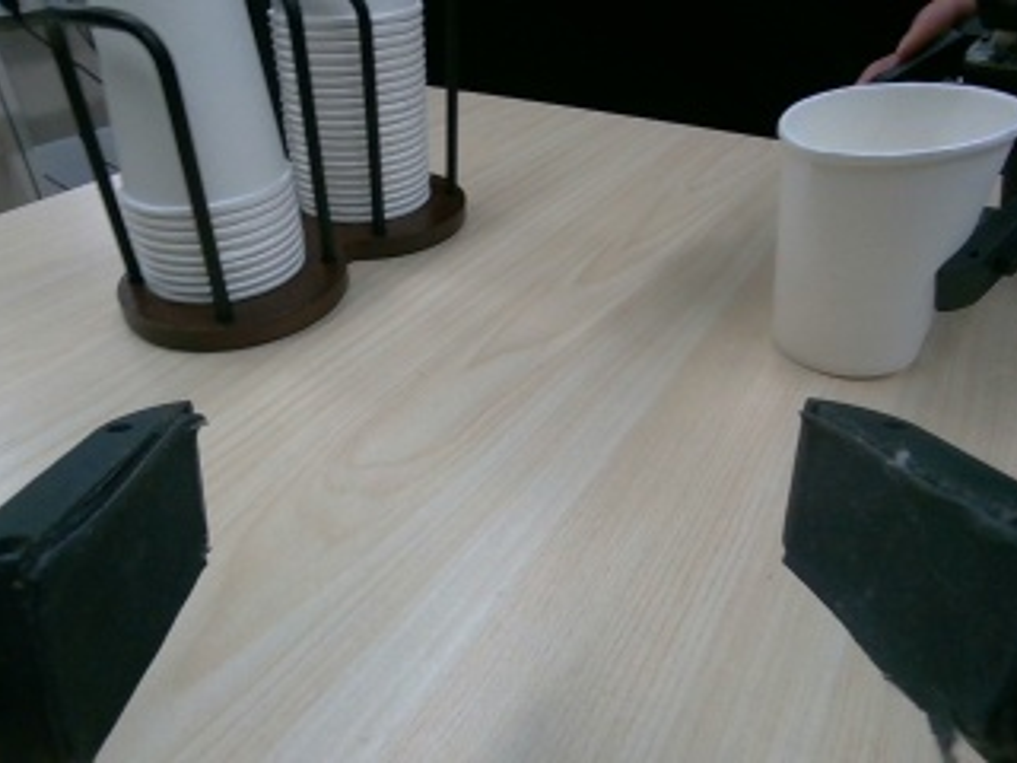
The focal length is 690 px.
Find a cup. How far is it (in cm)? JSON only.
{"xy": [888, 170], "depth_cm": 22.3}
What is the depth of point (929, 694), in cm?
6.9
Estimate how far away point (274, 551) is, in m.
0.206
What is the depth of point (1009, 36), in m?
0.268
